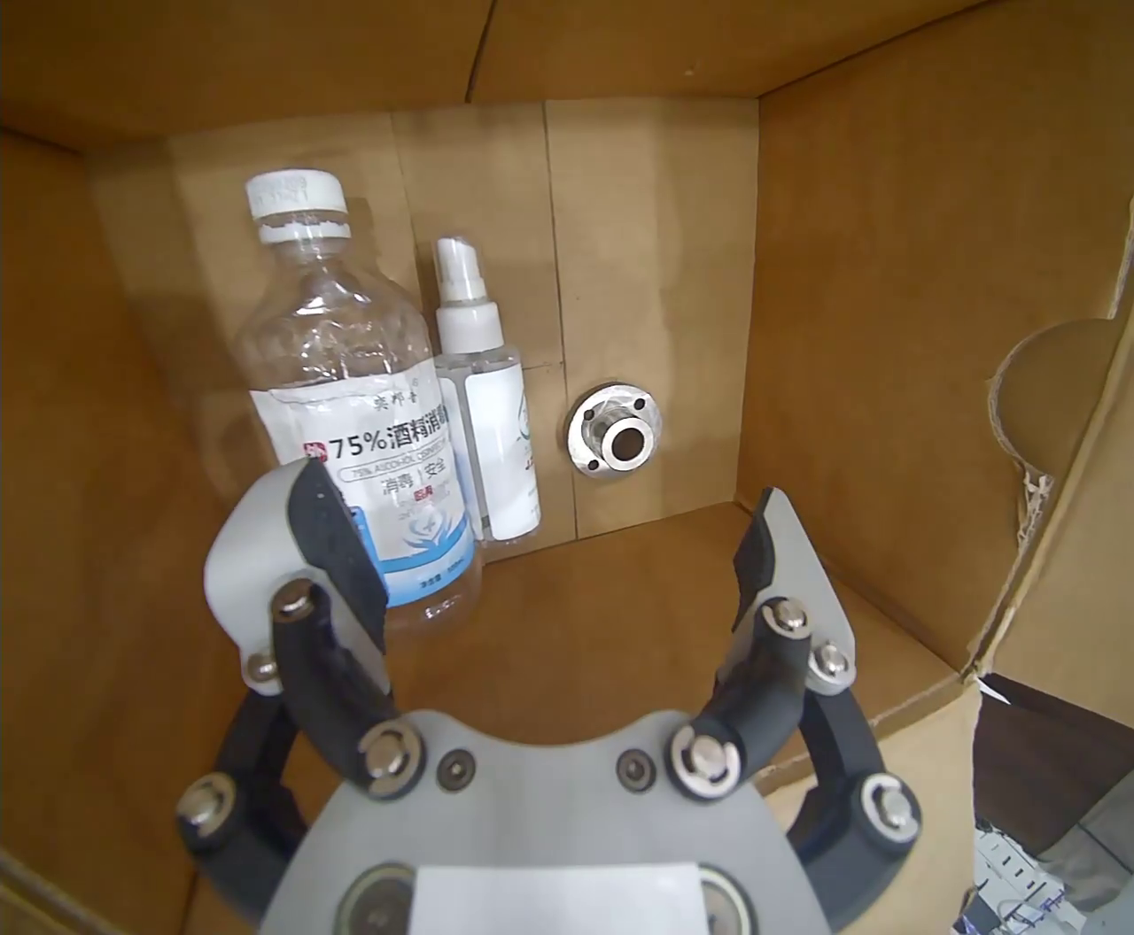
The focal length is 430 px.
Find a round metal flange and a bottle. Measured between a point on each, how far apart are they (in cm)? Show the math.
Round metal flange: pixel (616, 423), depth ≈ 21.4 cm
Bottle: pixel (337, 359), depth ≈ 13.9 cm
Difference across the image ≈ 10.5 cm
Depth difference = 21.4 - 13.9 = 7.5 cm
Distance = √(difference across the image² + depth difference²) = √(10.5² + 7.5²) = 12.9 cm
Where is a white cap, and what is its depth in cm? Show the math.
Pixel: (466, 316)
Opposite edges: (454, 237), (473, 352)
Size in pixels = √((473 - 454)² + (352 - 237)²) = 117 px
Physical size ≈ 4.4 cm
Depth = focal length × physical size / size in pixels = 430 × 4.4 / 117 = 16.2 cm
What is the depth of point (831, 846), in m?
0.054
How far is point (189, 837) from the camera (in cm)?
5.7
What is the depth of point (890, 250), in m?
0.154
